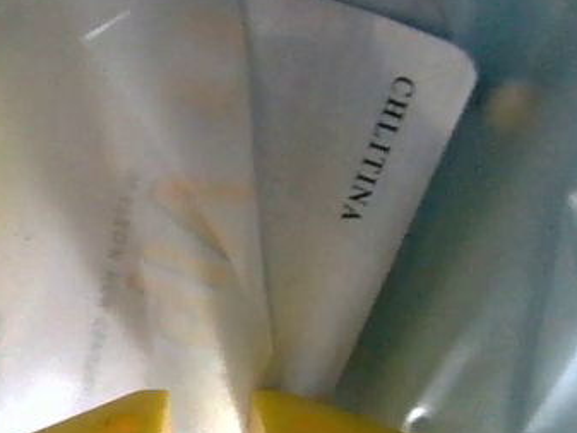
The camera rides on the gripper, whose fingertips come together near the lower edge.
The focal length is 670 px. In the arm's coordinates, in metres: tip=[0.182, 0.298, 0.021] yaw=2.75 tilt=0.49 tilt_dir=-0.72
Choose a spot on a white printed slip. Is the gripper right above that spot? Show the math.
White printed slip: pixel (353, 151)
Where the gripper would land: (213, 419)
Error right in the image ≈ 0.017 m
Error up in the image ≈ 0.040 m
Image right, in the arm's axes = (cos(yaw), sin(yaw)) = (cos(2.75), sin(2.75)) = (-0.924, 0.382)
Image up, in the arm's axes = (-sin(yaw), cos(yaw)) = (-0.382, -0.924)
Move = error right · image right + error up · image up = 0.017 · (-0.924, 0.382) + 0.040 · (-0.382, -0.924) = (-0.031, -0.030) m
New position = tip + move = (0.182, 0.298) + (-0.031, -0.030) = (0.151, 0.268) m
Length of the move = √((-0.031)² + (-0.030)²) = 0.043 m
Lined up (within 0.02 m)? 0.043 ≥ 0.02, so no
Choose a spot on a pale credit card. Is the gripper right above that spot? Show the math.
Pale credit card: pixel (148, 219)
Where the gripper would land: (213, 419)
Error right in the image ≈ -0.009 m
Error up in the image ≈ 0.029 m
Image right, in the arm's axes = (cos(yaw), sin(yaw)) = (cos(2.75), sin(2.75)) = (-0.924, 0.382)
Image up, in the arm's axes = (-sin(yaw), cos(yaw)) = (-0.382, -0.924)
Move = error right · image right + error up · image up = -0.009 · (-0.924, 0.382) + 0.029 · (-0.382, -0.924) = (-0.003, -0.030) m
New position = tip + move = (0.182, 0.298) + (-0.003, -0.030) = (0.179, 0.268) m
Length of the move = √((-0.003)² + (-0.030)²) = 0.030 m
Lined up (within 0.02 m)? 0.030 ≥ 0.02, so no
